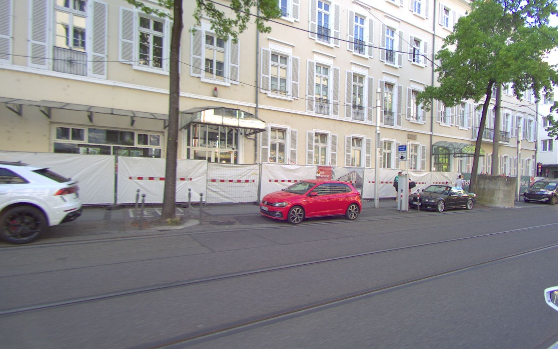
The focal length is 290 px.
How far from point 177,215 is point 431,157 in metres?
20.5

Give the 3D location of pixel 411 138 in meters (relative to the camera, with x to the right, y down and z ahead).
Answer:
(9.75, -2.71, 21.35)

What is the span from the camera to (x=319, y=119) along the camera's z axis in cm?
1691

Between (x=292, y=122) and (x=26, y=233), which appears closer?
(x=26, y=233)

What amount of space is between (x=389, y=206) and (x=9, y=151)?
15.5 metres

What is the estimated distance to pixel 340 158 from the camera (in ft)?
58.5

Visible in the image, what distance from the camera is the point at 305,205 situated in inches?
390

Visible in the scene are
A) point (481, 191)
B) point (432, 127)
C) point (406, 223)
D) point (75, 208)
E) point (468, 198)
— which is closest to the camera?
point (75, 208)

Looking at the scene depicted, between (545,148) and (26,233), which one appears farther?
(545,148)

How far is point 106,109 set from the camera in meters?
11.4

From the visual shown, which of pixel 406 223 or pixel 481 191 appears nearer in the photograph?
pixel 406 223

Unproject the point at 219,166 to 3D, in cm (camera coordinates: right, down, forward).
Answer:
(-281, -45, 1300)

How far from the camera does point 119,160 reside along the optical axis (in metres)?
11.0

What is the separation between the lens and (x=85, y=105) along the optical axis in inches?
433

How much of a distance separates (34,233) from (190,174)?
20.8ft

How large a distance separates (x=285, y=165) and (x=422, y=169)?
11.5 meters

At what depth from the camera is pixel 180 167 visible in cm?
1206

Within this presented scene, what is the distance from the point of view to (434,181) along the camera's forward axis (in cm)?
2176

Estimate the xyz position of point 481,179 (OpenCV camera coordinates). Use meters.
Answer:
(13.04, 0.21, 18.62)

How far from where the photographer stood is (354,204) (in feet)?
36.3

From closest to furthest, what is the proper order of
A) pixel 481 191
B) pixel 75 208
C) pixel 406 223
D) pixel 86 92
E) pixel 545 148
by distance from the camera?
pixel 75 208 → pixel 406 223 → pixel 86 92 → pixel 481 191 → pixel 545 148

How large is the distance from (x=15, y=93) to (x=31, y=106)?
0.60m

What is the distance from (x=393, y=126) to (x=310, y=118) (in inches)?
288
